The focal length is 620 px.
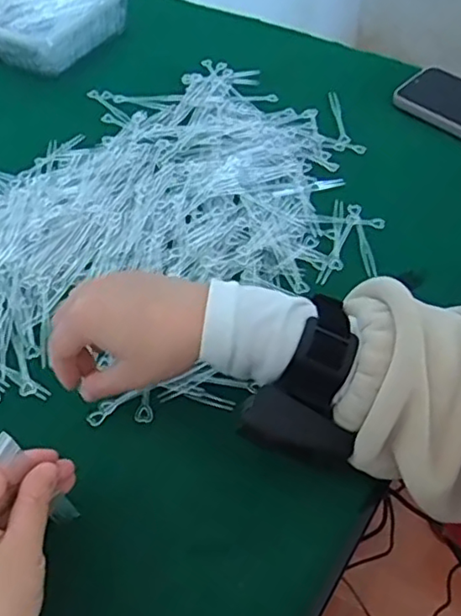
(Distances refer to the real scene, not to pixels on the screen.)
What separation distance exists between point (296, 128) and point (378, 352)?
329mm

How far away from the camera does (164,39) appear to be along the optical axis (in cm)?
73.9

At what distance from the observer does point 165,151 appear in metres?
0.62

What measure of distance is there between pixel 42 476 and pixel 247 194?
31.4 centimetres

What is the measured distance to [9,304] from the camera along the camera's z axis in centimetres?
51.0

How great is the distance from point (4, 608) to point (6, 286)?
0.28 metres

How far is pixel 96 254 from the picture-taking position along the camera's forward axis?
21.10 inches

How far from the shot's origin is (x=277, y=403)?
0.36 metres

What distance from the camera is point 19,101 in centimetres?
70.4

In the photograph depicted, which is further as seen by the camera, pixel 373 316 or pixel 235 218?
pixel 235 218

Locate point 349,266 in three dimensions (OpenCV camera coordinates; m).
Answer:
(0.100, -0.034, 0.516)

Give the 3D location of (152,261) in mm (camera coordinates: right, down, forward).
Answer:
(-65, -38, 528)

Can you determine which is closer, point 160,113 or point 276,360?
point 276,360

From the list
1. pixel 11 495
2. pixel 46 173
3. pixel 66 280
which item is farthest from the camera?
pixel 46 173

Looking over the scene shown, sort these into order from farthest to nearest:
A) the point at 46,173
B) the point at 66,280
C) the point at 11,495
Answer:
the point at 46,173, the point at 66,280, the point at 11,495

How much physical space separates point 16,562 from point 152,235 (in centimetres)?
29.8

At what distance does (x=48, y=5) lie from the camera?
69.0 centimetres

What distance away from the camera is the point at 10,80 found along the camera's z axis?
2.400ft

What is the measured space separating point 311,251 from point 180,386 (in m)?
0.17

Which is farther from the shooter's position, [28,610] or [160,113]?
[160,113]

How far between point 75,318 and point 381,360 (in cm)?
18.5

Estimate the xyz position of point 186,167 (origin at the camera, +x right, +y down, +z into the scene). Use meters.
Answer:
(-0.040, -0.132, 0.598)

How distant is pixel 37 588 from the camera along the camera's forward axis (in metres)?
0.33
